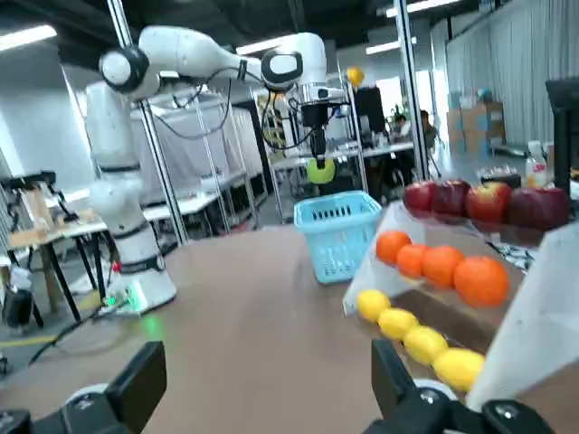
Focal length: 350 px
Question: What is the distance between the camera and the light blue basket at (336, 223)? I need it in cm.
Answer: 85.2 cm.

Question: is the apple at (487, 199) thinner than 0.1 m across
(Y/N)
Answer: Y.

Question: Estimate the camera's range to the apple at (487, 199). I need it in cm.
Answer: 54.9 cm.

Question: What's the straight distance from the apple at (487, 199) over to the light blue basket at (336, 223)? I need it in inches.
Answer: 14.3 in.

